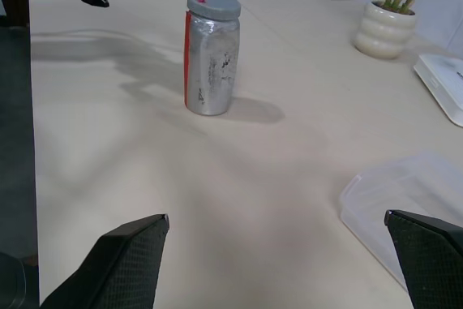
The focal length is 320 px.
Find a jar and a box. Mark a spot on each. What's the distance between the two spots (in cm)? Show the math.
Jar: at (211, 65), depth ~ 31.3 cm
Box: at (422, 202), depth ~ 30.1 cm
Difference across the image ~ 24.6 cm
Depth difference = 31.3 - 30.1 = 1.2 cm
Total distance = sqrt(difference across the image**2 + depth difference**2) = sqrt(24.6**2 + 1.2**2) = 24.6 cm
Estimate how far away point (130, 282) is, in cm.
7.1
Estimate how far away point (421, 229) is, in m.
0.083
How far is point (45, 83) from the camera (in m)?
0.357
